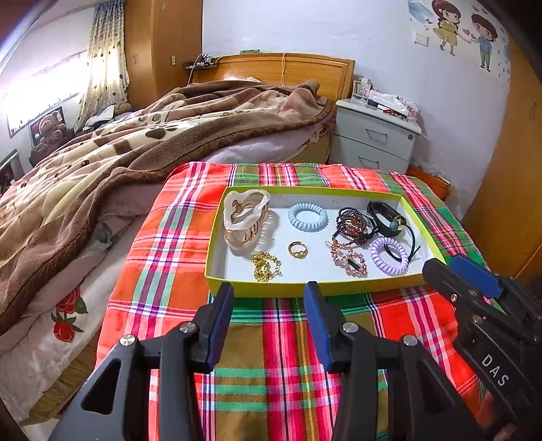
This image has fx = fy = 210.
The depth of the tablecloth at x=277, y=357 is 157 mm.
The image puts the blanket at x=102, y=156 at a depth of 548 mm.
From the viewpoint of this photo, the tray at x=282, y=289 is 182 mm away.
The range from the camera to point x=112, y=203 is 342 mm.
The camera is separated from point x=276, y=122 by 621 mm.
